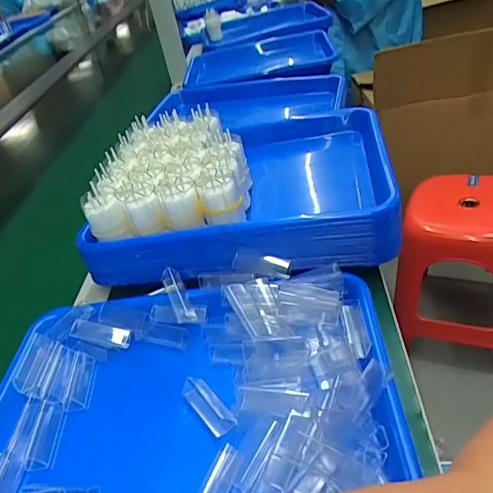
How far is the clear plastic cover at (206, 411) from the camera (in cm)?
39.5
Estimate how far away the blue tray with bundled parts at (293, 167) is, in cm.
55.5
